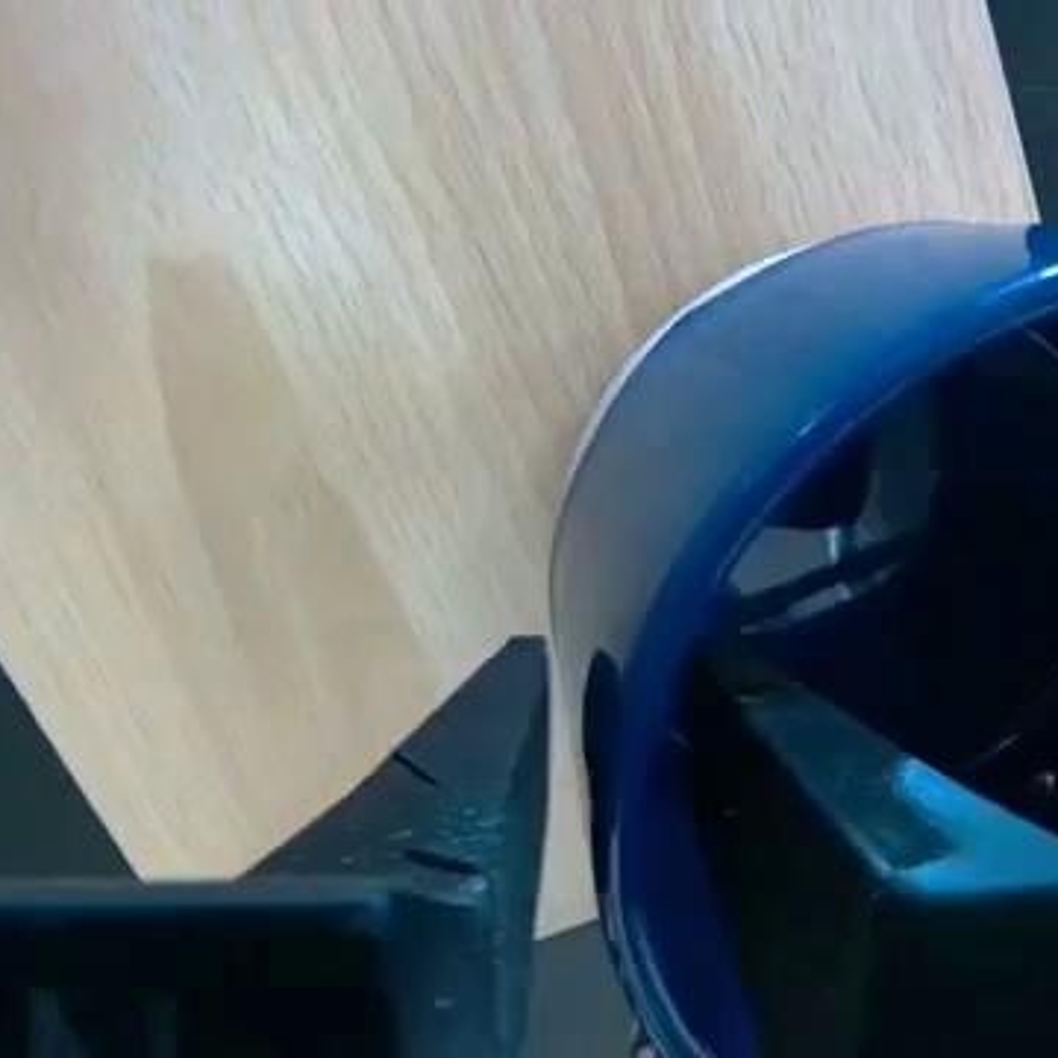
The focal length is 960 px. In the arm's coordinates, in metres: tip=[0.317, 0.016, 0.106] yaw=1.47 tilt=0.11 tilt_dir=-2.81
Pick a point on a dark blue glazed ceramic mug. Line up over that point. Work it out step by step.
Dark blue glazed ceramic mug: at (994, 589)
Going straight down, the gripper lands at: (641, 695)
Gap right in the picture ≈ 0.066 m
Gap up in the picture ≈ -0.007 m, after correcting for the viewing angle (in raw pixels, the point is above the landing spot)
Picture right, in the arm's axes = (cos(yaw), sin(yaw)) = (cos(1.47), sin(1.47)) = (0.101, 0.995)
Picture up, in the arm's axes = (-sin(yaw), cos(yaw)) = (-0.995, 0.101)
Move = gap right × picture right + gap up × picture up = 0.066 × (0.101, 0.995) + (-0.007) × (-0.995, 0.101) = (0.014, 0.065) m
Target = tip + move = (0.317, 0.016) + (0.014, 0.065) = (0.331, 0.081) m
Length of the move = √(0.014² + 0.065²) = 0.066 m
Lined up to begin with (within 0.02 m)? 0.066 ≥ 0.02, so no
